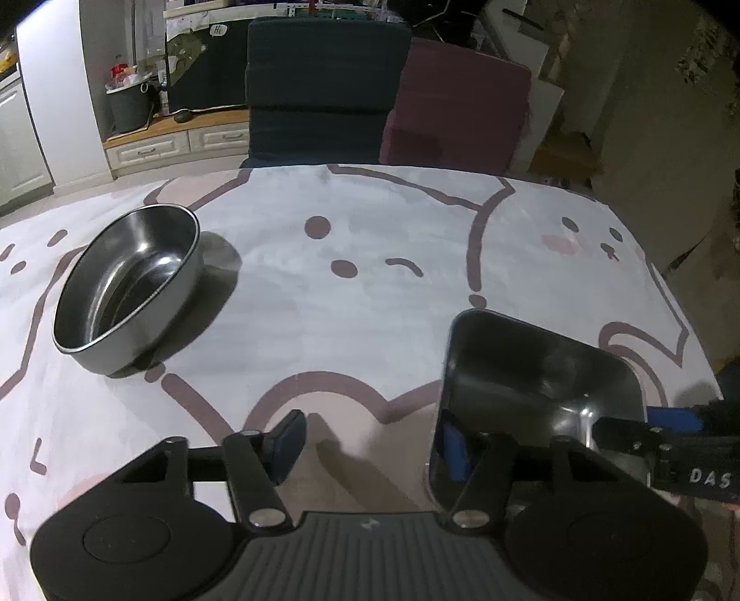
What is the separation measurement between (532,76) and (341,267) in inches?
81.16

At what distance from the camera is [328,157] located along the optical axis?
2.922ft

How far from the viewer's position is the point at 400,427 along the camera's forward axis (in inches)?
7.29

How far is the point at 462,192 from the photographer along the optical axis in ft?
1.04

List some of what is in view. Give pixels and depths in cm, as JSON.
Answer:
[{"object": "dark blue chair", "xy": [324, 88], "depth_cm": 70.2}, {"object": "cartoon-print tablecloth", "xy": [370, 286], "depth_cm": 23.4}, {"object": "maroon chair", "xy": [458, 107], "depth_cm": 137.8}, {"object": "round steel bowl", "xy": [124, 286], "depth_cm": 19.3}, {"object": "square steel dish", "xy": [540, 379], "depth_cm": 19.4}]

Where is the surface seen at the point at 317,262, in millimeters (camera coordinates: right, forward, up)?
(-36, 239, 53)

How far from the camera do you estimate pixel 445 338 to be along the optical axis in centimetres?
22.0

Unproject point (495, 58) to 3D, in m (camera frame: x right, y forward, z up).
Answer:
(0.611, 1.174, 1.346)

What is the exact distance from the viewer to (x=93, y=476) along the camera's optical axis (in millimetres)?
137

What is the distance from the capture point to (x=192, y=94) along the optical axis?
1.28 metres

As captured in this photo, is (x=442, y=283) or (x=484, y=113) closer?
(x=442, y=283)

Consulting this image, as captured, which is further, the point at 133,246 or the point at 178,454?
the point at 133,246

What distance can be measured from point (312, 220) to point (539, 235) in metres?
0.22

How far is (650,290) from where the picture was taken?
29.9 centimetres

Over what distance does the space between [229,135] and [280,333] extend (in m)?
1.81

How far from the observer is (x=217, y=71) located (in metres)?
1.22

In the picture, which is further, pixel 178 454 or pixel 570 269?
pixel 570 269

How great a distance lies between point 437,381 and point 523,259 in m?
0.15
